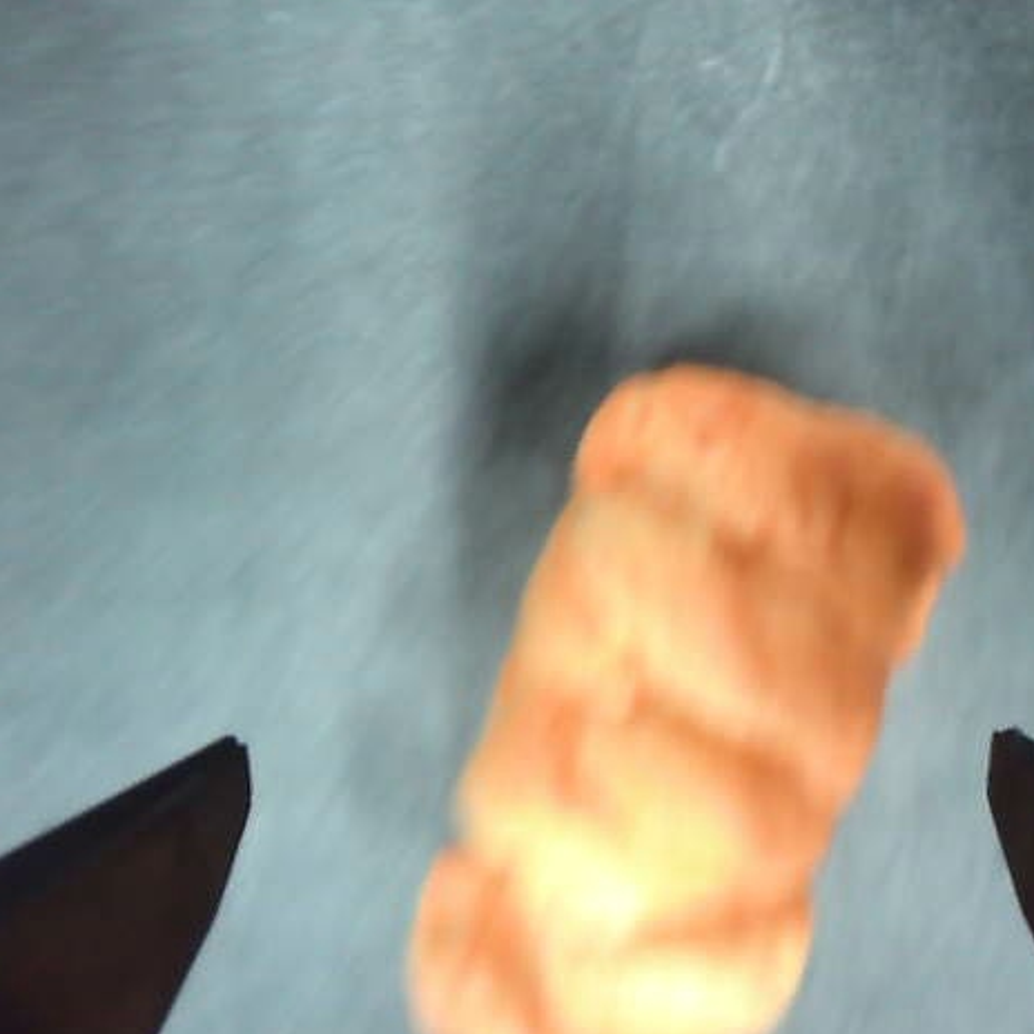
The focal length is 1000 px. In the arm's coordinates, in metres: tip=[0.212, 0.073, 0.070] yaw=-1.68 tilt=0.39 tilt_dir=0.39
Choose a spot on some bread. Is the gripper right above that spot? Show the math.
Bread: at (749, 551)
Going straight down, the gripper lands at: (625, 766)
Error right in the picture ≈ 0.015 m
Error up in the picture ≈ 0.027 m
Picture right, in the arm's axes = (cos(yaw), sin(yaw)) = (cos(-1.68), sin(-1.68)) = (-0.109, -0.994)
Picture up, in the arm's axes = (-sin(yaw), cos(yaw)) = (0.994, -0.109)
Move = error right · picture right + error up · picture up = 0.015 · (-0.109, -0.994) + 0.027 · (0.994, -0.109) = (0.025, -0.018) m
New position = tip + move = (0.212, 0.073) + (0.025, -0.018) = (0.237, 0.055) m
Distance to move = √(0.025² + (-0.018)²) = 0.031 m
Lined up (within 0.02 m)? 0.031 ≥ 0.02, so no
